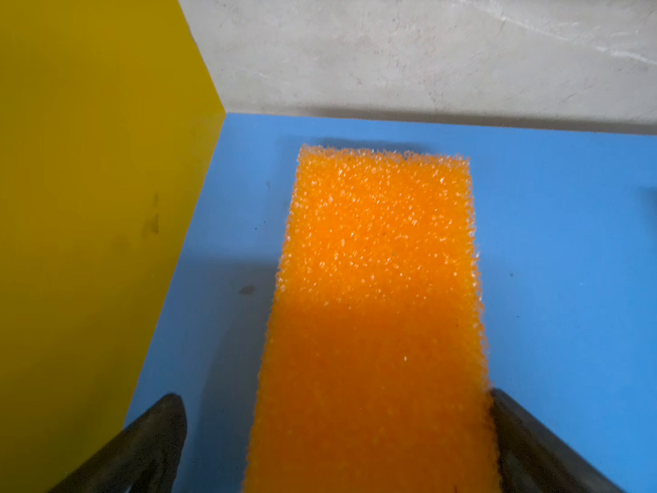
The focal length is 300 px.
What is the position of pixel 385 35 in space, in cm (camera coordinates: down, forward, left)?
(-18.5, 27.9, -5.4)

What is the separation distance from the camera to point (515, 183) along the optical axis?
0.450 feet

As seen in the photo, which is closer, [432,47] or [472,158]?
[472,158]

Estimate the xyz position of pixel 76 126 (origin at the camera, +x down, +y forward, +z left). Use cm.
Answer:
(-3.0, 8.0, 6.6)

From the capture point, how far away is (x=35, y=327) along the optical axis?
75 millimetres

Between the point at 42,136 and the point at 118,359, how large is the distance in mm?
67

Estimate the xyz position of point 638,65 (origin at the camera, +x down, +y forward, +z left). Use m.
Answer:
(-0.157, 0.274, -0.287)

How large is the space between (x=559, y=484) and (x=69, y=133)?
0.138 m

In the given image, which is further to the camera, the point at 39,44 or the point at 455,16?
the point at 455,16

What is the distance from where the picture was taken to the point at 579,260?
12.1cm

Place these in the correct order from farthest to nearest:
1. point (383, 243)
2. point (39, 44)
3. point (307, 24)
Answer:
point (307, 24)
point (383, 243)
point (39, 44)

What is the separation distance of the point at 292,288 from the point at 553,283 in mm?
102

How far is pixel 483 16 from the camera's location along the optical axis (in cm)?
25.7

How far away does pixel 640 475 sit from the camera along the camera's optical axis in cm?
9.4

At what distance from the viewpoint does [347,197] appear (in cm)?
11.6

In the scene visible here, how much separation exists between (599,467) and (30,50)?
0.187 metres

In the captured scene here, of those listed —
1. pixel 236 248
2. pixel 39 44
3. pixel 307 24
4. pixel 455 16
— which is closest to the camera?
pixel 39 44

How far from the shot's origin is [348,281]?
10.2 centimetres

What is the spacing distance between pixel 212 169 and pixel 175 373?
0.087 meters

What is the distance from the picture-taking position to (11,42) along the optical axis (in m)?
0.064

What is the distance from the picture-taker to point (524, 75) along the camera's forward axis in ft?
0.971

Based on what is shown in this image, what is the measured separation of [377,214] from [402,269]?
0.022 metres

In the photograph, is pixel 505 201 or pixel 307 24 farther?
pixel 307 24
